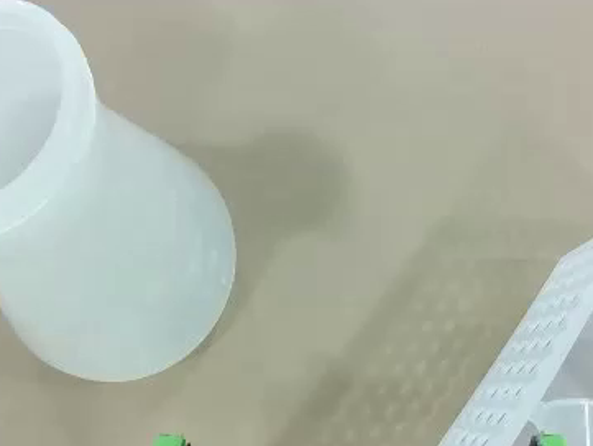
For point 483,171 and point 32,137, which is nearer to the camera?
point 32,137

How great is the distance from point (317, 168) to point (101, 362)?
12.9cm

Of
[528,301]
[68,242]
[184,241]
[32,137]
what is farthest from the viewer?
[528,301]

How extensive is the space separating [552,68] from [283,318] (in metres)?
0.197

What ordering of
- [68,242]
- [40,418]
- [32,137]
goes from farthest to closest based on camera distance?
[40,418] > [68,242] > [32,137]

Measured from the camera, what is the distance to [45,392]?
0.242 m

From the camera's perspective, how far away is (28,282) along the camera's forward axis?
0.449ft

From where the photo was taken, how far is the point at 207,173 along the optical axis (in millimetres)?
268

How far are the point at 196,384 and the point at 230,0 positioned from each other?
0.609 feet

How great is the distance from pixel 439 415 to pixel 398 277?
0.218ft

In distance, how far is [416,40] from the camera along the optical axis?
29.2cm

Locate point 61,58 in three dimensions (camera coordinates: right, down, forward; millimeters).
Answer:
(-42, -30, 99)

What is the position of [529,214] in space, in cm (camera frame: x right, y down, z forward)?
(11.5, -0.5, 27.8)

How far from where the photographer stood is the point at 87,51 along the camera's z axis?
0.902 feet

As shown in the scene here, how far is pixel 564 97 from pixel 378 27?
4.21 inches

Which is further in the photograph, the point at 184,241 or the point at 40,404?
the point at 40,404

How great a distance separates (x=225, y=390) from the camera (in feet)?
0.817

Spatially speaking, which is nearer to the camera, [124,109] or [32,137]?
[32,137]

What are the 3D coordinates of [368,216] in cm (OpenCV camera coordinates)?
(3.3, -0.3, 27.0)

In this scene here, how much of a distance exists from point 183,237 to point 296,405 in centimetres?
10.2

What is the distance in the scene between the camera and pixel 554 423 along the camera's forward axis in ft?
0.848

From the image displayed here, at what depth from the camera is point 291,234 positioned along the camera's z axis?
0.872 feet

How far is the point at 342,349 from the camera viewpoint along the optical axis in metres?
0.257
